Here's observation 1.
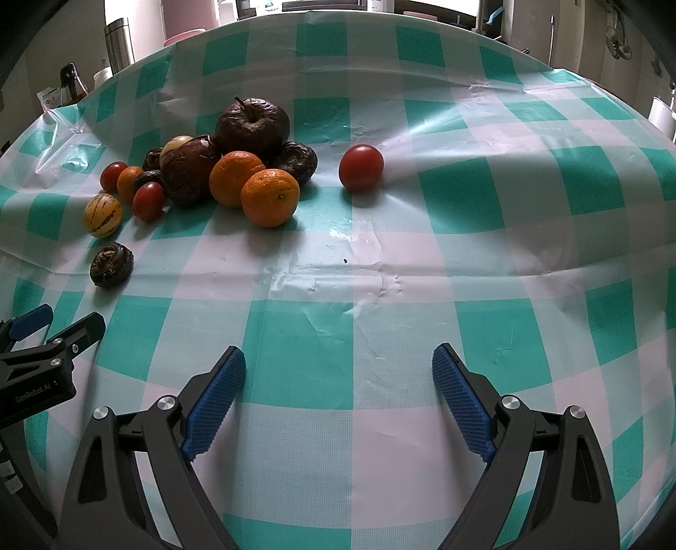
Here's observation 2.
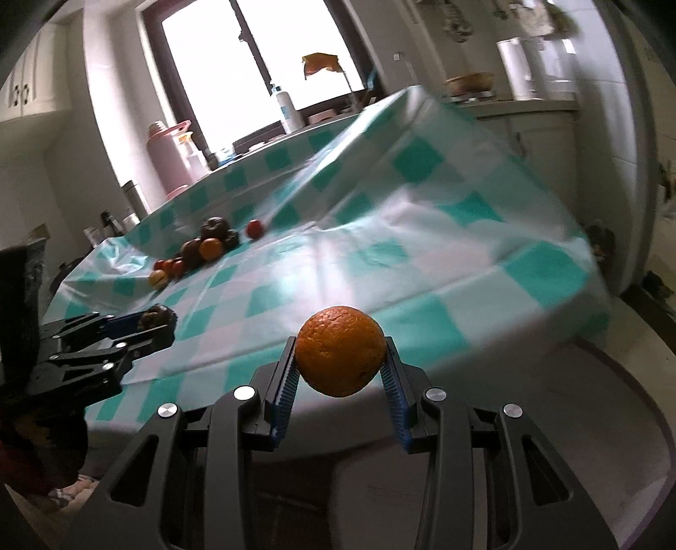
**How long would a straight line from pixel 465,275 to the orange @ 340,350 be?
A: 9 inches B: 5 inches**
B

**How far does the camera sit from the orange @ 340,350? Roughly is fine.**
4 inches.

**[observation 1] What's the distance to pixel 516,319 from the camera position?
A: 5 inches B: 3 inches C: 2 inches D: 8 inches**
A

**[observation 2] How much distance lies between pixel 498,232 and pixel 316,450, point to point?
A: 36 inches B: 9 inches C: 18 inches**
B

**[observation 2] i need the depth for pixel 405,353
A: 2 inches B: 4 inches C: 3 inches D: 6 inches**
D

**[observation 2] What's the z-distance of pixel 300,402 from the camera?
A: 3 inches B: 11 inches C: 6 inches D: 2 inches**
C

